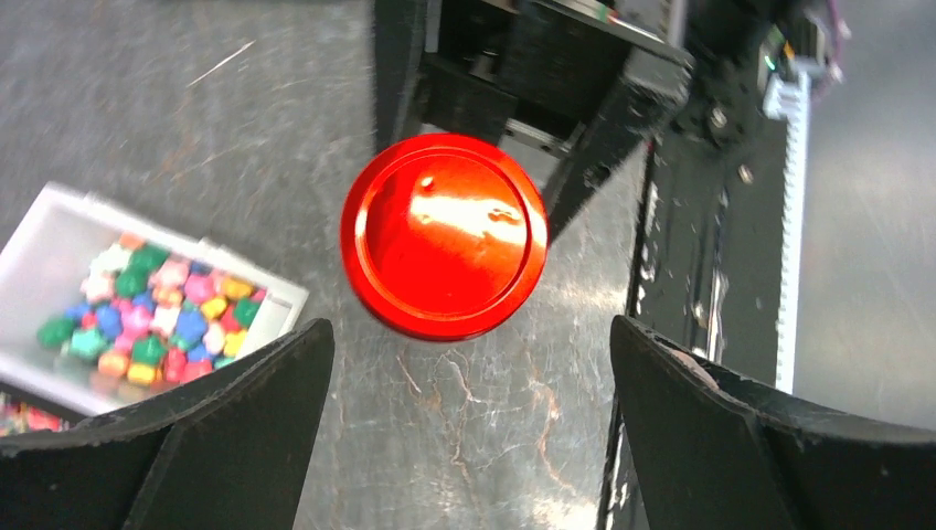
Operator: Which is the far one, the red lid at pixel (443, 218) or the white bin at pixel (73, 225)?
Robot: the white bin
Operator: What's the as-the-crow-flies distance from the red lid at pixel (443, 218) to the white bin at pixel (73, 225)?
Robot: 13.5 inches
Operator: Judging by the image, how wide do you think the red lid at pixel (443, 218) is?
Robot: 2.4 inches
